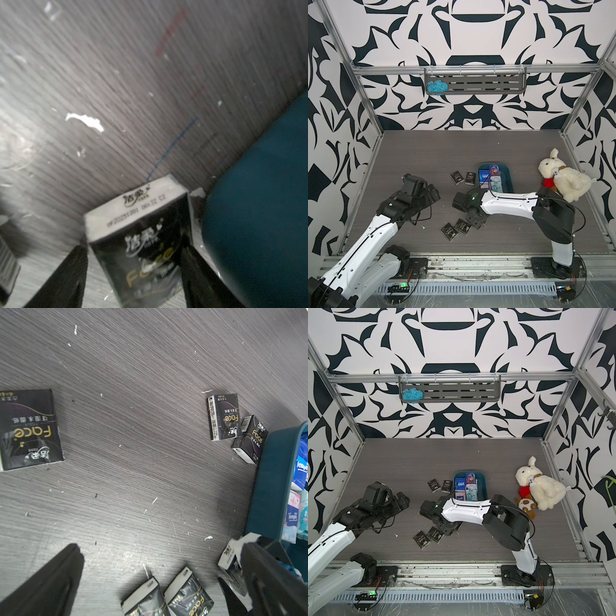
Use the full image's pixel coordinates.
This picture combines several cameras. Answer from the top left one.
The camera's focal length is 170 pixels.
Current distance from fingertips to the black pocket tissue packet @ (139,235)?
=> 26 mm
